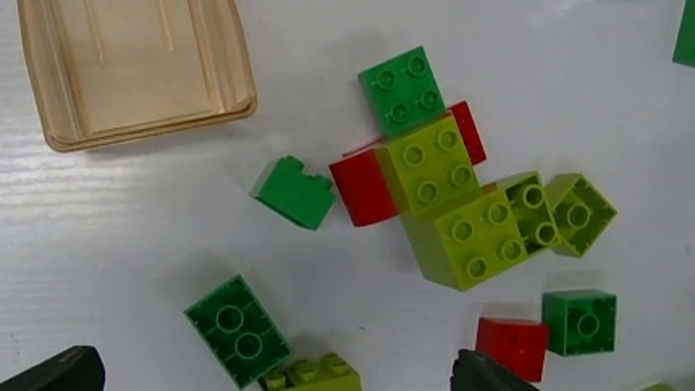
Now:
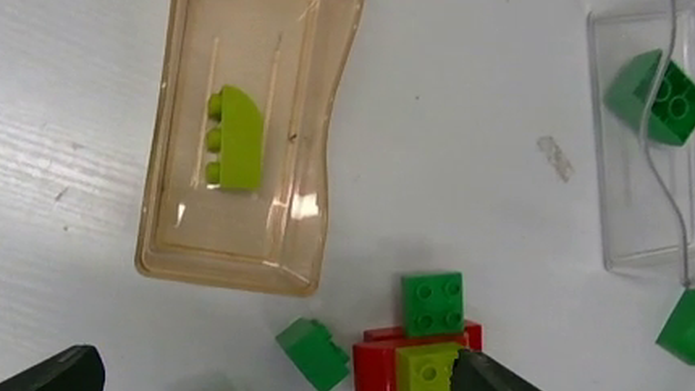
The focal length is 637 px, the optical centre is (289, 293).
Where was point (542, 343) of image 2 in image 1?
[543, 103]
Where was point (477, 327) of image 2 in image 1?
[462, 104]
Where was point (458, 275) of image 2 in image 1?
[419, 49]
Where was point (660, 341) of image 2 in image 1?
[677, 57]
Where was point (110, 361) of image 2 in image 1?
[86, 275]
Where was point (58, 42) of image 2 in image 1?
out of view
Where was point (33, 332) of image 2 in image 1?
out of view
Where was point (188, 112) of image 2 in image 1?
out of view
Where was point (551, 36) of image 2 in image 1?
out of view
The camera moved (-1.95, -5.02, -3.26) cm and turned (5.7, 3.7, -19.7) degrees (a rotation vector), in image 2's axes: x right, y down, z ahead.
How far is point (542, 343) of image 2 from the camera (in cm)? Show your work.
Match in image 1: (543, 103)
Lens distortion: small
Without the rotation = (543, 103) rotated by (-5.7, -3.7, 19.7) degrees = (529, 258)
Disparity in y = 258 - 343 = -85 px
Pixels from centre = 258 - 293 = -35 px
Depth = (focal length × move down - pixels from centre × move ahead) / disparity = (637 × (-5.02) - (-35) × (-3.26)) / (-85) = (-3197.74 - 114.1) / (-85) = -3311.84 / (-85) = 39.0 cm
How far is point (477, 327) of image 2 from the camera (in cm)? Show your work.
Match in image 1: (462, 104)
Lens distortion: small
Without the rotation = (462, 104) rotated by (-5.7, -3.7, 19.7) degrees = (457, 232)
Disparity in y = 232 - 327 = -95 px
Pixels from centre = 232 - 293 = -61 px
Depth = (focal length × move down - pixels from centre × move ahead) / disparity = (637 × (-5.02) - (-61) × (-3.26)) / (-95) = (-3197.74 - 198.86) / (-95) = -3396.6 / (-95) = 35.8 cm
